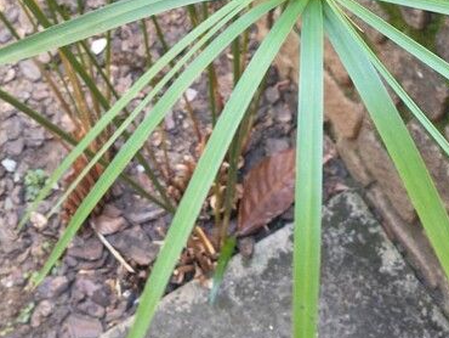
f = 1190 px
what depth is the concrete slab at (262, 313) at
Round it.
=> Roughly 131 cm
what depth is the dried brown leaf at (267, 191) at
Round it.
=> Roughly 137 cm
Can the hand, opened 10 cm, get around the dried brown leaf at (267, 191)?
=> Yes
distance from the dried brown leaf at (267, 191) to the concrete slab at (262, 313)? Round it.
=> Roughly 14 cm
